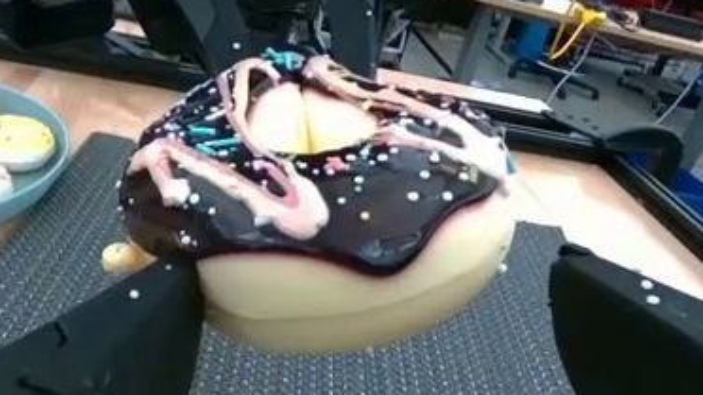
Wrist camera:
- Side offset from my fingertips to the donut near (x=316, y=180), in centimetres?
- It comes to 1.1cm to the left.
